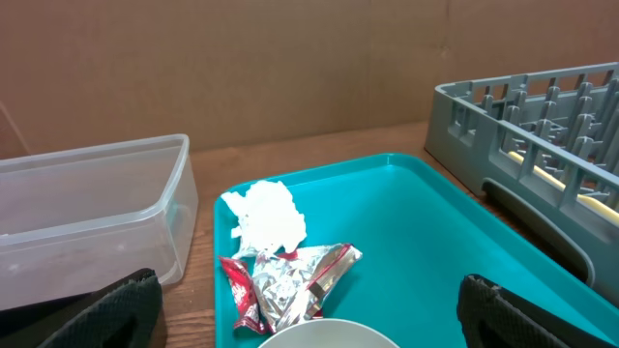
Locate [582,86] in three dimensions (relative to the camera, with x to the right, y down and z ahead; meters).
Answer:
(0.408, -0.134, 0.467)

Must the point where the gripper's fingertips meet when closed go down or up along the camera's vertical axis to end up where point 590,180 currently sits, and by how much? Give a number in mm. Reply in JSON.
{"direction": "up", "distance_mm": 29}

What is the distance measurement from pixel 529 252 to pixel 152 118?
602mm

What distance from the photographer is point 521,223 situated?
0.35 m

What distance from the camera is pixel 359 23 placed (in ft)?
1.78

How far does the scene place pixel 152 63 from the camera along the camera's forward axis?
533 mm

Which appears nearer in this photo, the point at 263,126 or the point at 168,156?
the point at 168,156

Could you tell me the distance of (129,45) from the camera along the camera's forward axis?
51.6 cm

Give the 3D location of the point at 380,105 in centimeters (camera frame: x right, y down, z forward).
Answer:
(13.6, -13.7, 61.8)

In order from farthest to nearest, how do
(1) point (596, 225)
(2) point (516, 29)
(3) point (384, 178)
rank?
(2) point (516, 29), (3) point (384, 178), (1) point (596, 225)

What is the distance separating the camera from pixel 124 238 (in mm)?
269

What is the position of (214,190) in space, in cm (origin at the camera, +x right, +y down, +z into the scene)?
(-14.8, 2.4, 47.8)

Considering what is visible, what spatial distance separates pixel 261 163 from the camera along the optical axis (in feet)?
1.78

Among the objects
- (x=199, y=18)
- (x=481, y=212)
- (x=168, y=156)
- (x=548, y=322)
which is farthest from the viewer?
(x=199, y=18)

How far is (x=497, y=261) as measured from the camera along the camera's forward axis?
12.20 inches

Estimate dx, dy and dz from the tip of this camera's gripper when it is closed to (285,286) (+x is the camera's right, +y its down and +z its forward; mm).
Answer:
(-21, 61, 173)

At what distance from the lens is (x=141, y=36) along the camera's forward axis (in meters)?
0.51

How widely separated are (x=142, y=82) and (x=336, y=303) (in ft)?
1.63

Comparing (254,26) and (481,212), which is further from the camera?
(254,26)

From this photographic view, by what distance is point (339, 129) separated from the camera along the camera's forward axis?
63.0 centimetres

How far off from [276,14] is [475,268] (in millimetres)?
473

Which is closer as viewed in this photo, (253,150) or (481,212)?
(481,212)

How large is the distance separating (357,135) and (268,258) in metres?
0.37

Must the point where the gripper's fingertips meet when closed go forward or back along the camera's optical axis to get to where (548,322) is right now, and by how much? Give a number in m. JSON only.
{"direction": "back", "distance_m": 0.031}

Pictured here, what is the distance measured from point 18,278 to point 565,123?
0.73 metres

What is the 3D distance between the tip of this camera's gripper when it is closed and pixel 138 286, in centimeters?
4.7

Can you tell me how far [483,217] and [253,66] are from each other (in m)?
0.43
